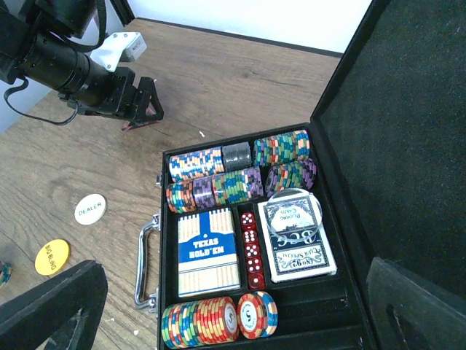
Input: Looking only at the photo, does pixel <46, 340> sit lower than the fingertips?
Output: Yes.
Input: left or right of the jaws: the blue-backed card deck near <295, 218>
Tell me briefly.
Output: Right, I think.
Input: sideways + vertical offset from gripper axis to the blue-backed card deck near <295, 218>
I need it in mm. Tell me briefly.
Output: Shift 65 millimetres to the right and 103 millimetres down.
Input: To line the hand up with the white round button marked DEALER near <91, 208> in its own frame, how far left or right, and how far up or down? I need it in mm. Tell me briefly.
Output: Move 208 millimetres to the left and 144 millimetres down.
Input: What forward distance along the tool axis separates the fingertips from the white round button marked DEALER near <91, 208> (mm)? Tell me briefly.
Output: 275 millimetres in the pointing direction.
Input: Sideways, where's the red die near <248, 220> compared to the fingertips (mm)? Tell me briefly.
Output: It comes to 15 millimetres to the right.
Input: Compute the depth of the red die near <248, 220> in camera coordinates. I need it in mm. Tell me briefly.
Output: Somewhere near 331 millimetres.
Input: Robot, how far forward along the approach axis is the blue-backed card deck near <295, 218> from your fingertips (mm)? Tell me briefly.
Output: 191 millimetres in the pointing direction.
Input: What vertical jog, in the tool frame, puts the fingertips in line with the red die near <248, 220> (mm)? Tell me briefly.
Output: Move the gripper 117 millimetres down.
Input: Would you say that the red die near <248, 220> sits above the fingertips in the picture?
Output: Yes.
